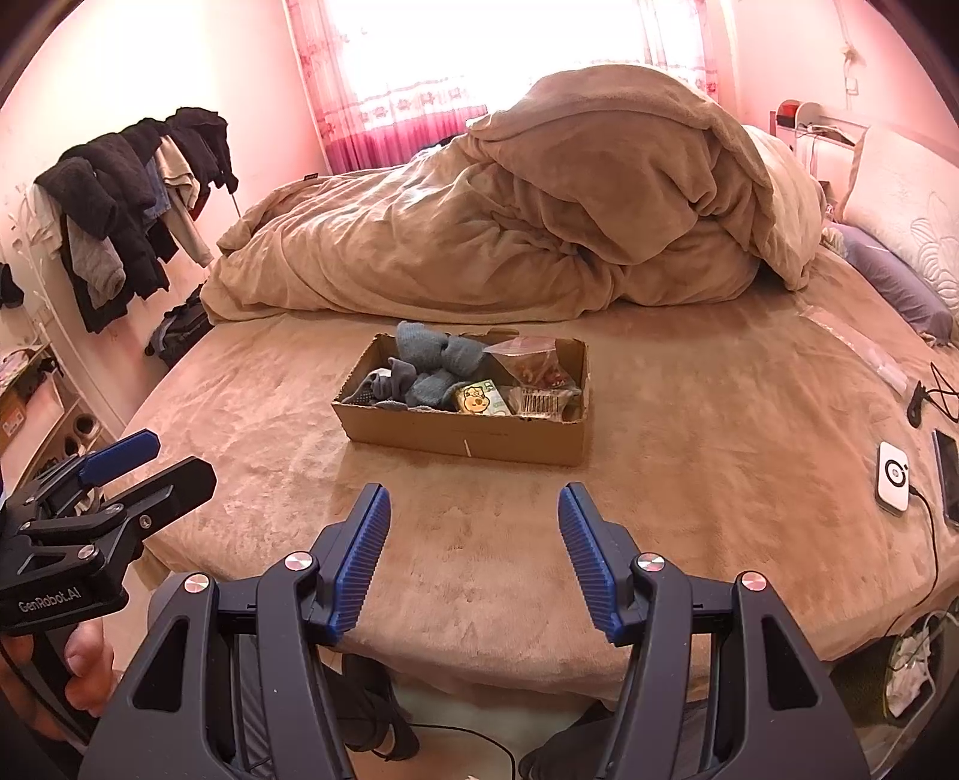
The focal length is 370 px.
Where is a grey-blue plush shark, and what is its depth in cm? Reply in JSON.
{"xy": [435, 351], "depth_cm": 39.8}
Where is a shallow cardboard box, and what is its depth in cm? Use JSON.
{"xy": [462, 435], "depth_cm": 34.4}
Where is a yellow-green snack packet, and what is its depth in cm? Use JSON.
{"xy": [480, 399], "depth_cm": 37.5}
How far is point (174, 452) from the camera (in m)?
0.452
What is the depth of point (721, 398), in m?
0.368
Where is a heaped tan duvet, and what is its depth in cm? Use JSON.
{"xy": [540, 210], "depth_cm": 48.7}
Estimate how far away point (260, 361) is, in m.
0.594
